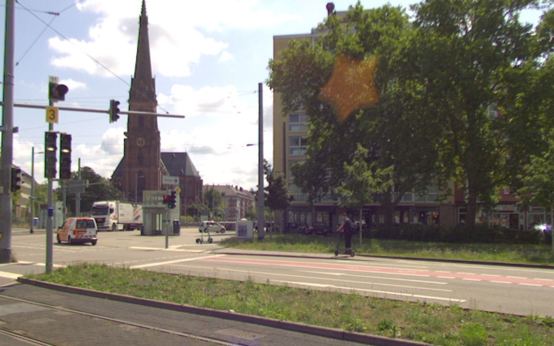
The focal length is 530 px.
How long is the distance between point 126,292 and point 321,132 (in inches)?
1522

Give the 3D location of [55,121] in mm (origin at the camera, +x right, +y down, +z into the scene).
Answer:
(-5413, -1225, 12628)

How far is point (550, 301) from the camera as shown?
35.0 feet

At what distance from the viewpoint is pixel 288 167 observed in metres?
62.7

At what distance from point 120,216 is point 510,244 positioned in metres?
47.5

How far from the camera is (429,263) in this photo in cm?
2253

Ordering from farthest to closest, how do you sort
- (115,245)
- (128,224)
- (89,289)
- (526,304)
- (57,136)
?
(128,224) → (115,245) → (57,136) → (89,289) → (526,304)

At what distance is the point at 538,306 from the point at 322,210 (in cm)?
5213

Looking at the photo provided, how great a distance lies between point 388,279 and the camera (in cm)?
1497

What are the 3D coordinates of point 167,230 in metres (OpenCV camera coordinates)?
(-10.58, 5.37, 50.35)

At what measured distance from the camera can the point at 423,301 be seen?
398 inches

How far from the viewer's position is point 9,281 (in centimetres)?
1279

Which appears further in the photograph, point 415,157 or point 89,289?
point 415,157

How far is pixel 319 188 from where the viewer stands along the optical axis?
5200 cm

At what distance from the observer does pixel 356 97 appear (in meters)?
42.5

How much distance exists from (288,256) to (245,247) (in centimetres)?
655

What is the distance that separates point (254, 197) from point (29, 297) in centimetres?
3000

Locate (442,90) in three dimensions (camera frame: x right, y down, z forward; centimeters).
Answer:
(1035, -498, 3490)

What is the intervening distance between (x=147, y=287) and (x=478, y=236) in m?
33.2

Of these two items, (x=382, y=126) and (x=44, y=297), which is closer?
(x=44, y=297)

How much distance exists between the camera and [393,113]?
123ft

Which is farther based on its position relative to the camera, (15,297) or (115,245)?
(115,245)

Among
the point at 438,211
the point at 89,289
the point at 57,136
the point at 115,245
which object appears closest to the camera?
the point at 89,289
